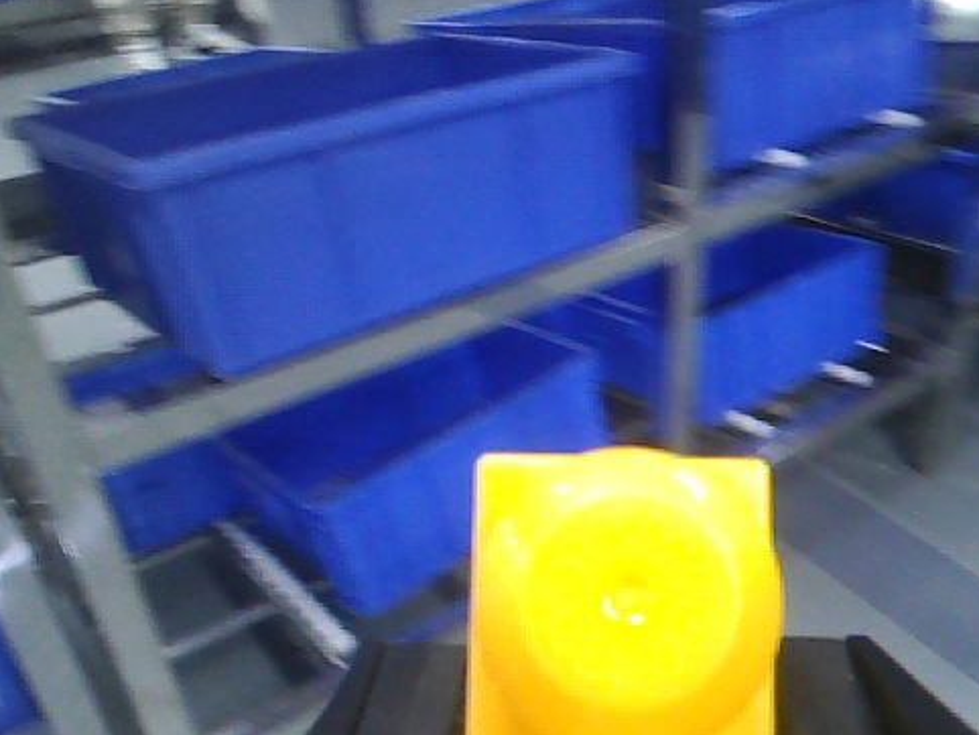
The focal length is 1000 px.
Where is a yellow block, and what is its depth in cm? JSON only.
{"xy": [626, 591], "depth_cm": 8.9}
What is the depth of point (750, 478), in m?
0.100
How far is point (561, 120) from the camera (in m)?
0.914
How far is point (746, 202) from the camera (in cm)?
113.5
